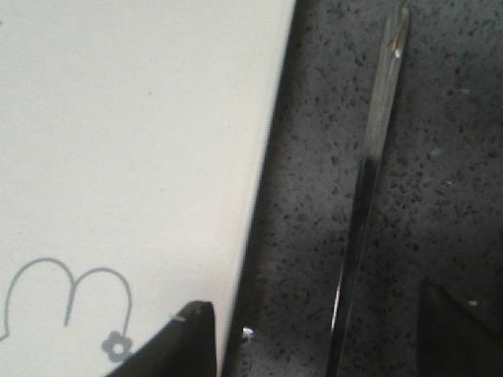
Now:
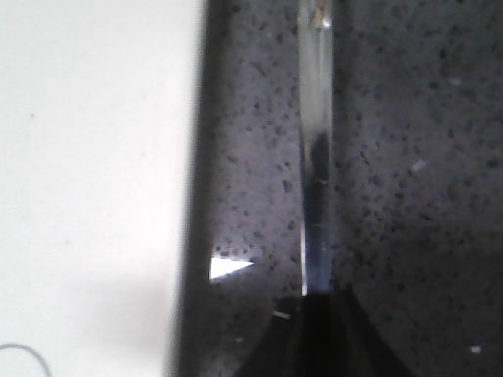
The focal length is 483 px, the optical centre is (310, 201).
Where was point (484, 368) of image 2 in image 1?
[480, 316]
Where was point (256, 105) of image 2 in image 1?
[316, 98]
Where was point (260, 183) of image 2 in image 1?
[313, 157]
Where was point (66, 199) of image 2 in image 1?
[164, 157]
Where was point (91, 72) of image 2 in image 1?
[195, 65]
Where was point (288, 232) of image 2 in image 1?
[332, 196]
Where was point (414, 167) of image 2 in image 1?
[432, 153]
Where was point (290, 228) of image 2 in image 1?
[334, 193]
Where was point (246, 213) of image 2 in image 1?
[301, 179]
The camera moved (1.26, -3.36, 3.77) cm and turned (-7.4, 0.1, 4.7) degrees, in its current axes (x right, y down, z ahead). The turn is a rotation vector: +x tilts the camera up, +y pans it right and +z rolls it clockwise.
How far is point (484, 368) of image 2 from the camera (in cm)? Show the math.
In image 1: (480, 316)
Lens distortion: small
Corrected for the turn = (480, 316) rotated by (7.4, -0.1, -4.7) degrees = (482, 238)
Disparity in y = 238 - 368 = -130 px
Pixels from centre = 238 - 201 = 37 px
Depth = (focal length * move down - pixels from centre * move ahead) / disparity = (483 * (-3.36) - 37 * 3.77) / (-130) = (-1622.88 - 139.49) / (-130) = -1762.37 / (-130) = 13.6 cm
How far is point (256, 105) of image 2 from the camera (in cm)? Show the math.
In image 1: (316, 98)
Lens distortion: small
Corrected for the turn = (316, 98) rotated by (7.4, -0.1, -4.7) degrees = (304, 31)
Disparity in y = 31 - 105 = -74 px
Pixels from centre = 31 - 201 = -170 px
Depth = (focal length * move down - pixels from centre * move ahead) / disparity = (483 * (-3.36) - (-170) * 3.77) / (-74) = (-1622.88 - (-640.9)) / (-74) = -981.98 / (-74) = 13.3 cm
